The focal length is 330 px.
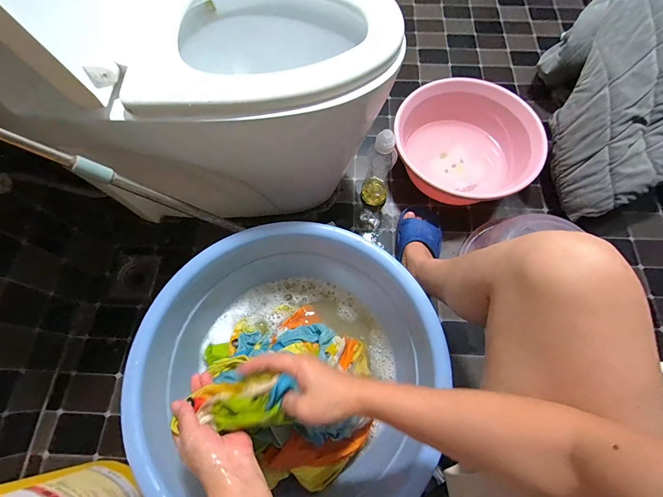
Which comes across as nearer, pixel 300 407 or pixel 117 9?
pixel 300 407

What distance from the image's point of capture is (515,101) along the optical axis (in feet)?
2.669

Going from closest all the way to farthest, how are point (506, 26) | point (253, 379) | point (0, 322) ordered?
point (253, 379), point (0, 322), point (506, 26)

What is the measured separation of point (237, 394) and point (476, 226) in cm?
71.7

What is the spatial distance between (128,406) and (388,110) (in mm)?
932

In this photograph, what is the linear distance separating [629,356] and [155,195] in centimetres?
62.0

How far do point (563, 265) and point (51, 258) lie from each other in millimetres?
865

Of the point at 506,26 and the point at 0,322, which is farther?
the point at 506,26

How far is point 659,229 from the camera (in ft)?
2.718

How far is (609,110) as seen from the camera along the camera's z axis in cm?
74.5

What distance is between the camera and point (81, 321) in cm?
72.2

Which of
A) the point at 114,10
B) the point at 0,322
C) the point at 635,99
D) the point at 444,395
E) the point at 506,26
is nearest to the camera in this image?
the point at 444,395

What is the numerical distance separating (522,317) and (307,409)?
249 mm

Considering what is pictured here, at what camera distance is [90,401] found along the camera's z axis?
0.690 metres

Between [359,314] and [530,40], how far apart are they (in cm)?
112.7

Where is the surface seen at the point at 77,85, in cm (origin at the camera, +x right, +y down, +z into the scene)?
(-31.1, -19.9, 39.9)

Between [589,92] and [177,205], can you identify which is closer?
[177,205]

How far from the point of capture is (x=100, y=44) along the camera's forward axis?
0.479 metres

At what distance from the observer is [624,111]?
2.425 ft

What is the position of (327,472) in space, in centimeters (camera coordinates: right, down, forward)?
(-0.6, 37.8, 54.8)

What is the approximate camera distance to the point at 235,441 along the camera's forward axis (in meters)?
0.381

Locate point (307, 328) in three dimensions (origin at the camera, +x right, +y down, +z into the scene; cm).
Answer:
(-4.9, 16.5, 66.6)

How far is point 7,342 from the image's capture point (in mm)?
582
